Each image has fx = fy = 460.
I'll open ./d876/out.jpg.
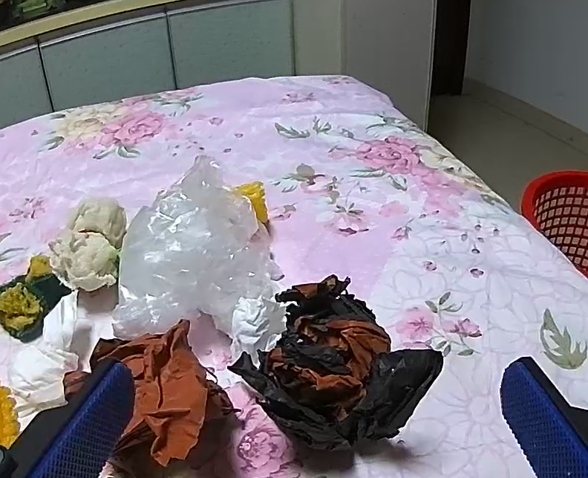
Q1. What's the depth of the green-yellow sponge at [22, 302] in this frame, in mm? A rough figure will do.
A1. Maybe 253 millimeters.

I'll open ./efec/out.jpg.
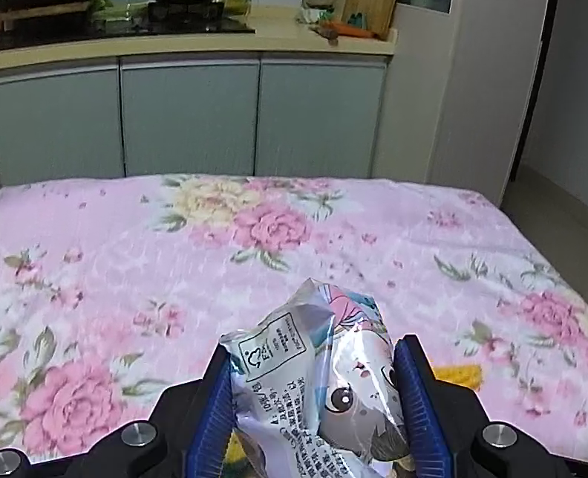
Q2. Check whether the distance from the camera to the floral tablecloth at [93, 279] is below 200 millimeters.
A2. Nope

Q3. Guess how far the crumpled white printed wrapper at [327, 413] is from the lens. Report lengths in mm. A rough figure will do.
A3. I'd say 94 millimeters.

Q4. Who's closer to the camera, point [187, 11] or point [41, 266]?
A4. Closer: point [41, 266]

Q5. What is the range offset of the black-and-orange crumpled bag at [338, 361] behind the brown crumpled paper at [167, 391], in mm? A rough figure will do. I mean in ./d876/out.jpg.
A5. Around 30 millimeters, I think.

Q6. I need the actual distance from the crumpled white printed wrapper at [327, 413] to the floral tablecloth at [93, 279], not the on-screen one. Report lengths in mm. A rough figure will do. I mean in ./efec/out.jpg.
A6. Roughly 334 millimeters.

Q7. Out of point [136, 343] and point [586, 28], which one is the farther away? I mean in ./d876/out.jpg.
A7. It would be point [586, 28].

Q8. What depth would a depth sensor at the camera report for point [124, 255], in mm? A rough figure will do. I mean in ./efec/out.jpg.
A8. Looks like 407 millimeters.

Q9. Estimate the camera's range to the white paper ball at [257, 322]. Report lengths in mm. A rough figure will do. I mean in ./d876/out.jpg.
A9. Roughly 218 millimeters from the viewpoint.

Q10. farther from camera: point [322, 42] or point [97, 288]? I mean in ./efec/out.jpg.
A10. Point [322, 42] is further away.

